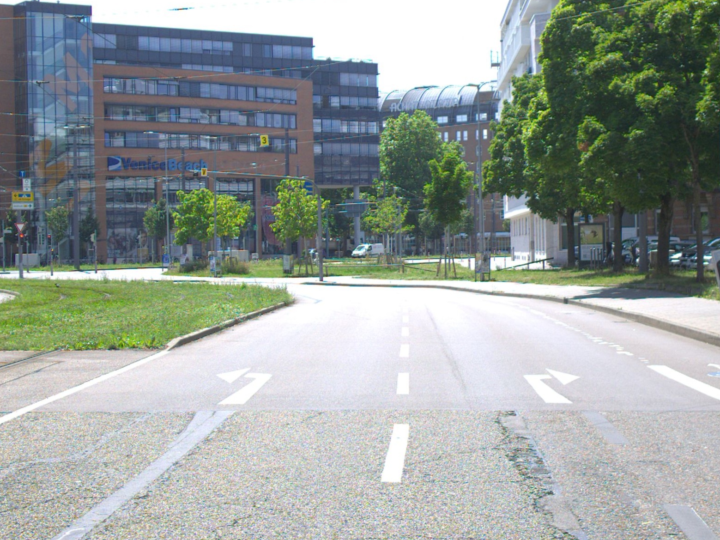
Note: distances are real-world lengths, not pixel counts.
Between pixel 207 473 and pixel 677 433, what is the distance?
14.1 ft

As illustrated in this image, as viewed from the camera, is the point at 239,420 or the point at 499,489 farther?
the point at 239,420

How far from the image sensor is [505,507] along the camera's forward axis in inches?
359

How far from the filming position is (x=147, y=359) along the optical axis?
20960mm

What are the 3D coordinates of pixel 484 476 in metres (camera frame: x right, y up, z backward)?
(0.80, -1.32, -10.18)

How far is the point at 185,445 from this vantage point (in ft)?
38.2

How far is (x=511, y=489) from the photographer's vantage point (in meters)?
9.79

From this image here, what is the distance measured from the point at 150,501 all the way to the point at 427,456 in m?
2.59

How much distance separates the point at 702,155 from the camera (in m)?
47.6

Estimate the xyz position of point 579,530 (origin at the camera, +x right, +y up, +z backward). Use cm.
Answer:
(116, -136, -833)

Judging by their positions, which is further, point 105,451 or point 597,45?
point 597,45

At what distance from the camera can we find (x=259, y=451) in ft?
37.6

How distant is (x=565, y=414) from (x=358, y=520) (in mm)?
5814

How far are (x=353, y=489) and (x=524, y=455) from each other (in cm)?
195

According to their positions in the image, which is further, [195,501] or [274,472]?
[274,472]

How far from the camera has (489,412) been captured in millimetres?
14130

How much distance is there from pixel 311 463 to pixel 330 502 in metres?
1.64

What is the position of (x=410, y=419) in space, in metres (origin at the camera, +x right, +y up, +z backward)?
(0.43, -1.27, -13.56)

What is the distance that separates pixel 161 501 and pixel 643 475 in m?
3.23

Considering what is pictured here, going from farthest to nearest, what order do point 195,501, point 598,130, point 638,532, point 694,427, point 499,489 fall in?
1. point 598,130
2. point 694,427
3. point 499,489
4. point 195,501
5. point 638,532

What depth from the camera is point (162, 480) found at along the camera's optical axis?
10165 mm

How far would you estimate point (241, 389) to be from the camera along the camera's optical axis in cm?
1664

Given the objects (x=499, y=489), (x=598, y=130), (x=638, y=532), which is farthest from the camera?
(x=598, y=130)
